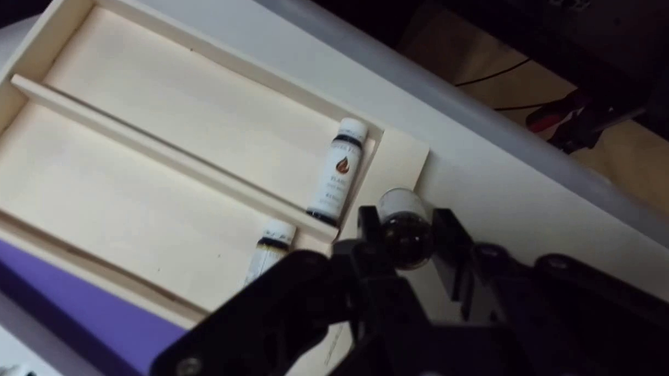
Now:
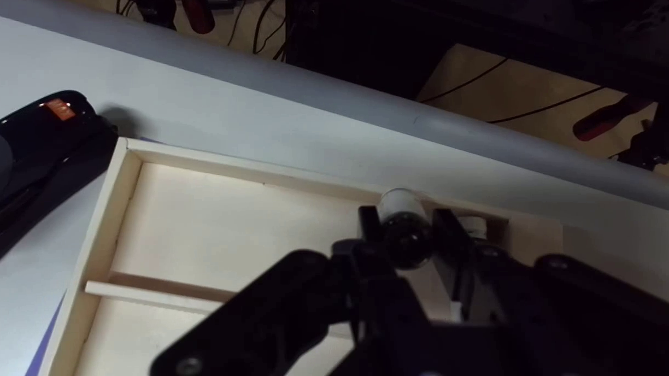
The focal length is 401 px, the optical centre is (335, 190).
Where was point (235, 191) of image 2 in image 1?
[166, 50]
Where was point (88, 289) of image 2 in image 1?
[14, 81]
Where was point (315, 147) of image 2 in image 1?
[248, 35]
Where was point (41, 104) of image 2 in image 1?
out of view
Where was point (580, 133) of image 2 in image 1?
[531, 123]
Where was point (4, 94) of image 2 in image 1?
out of view
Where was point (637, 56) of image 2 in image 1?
[556, 29]
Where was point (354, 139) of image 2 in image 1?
[284, 38]
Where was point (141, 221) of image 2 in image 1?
[80, 51]
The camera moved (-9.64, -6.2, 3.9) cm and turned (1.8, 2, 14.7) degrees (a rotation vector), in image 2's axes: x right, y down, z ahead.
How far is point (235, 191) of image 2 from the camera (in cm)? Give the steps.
Match in image 1: (166, 50)
Lens distortion: small
Corrected for the turn = (166, 50) rotated by (-1.8, -2, -14.7) degrees = (122, 111)
Shift in x = 122 − 235 = -113 px
Pixels from centre = 122 − 335 = -213 px
Depth = (focal length × move right − pixels from centre × move ahead) / shift = (401 × (-9.64) − (-213) × 3.9) / (-113) = (-3865.64 − (-830.7)) / (-113) = -3034.94 / (-113) = 26.9 cm
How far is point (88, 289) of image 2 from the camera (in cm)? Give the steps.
Match in image 1: (14, 81)
Lens distortion: small
Corrected for the turn = (14, 81) rotated by (-1.8, -2, -14.7) degrees = (-24, 180)
Shift in x = -24 − 88 = -112 px
Pixels from centre = -24 − 335 = -359 px
Depth = (focal length × move right − pixels from centre × move ahead) / shift = (401 × (-9.64) − (-359) × 3.9) / (-112) = (-3865.64 − (-1400.1)) / (-112) = -2465.54 / (-112) = 22.0 cm
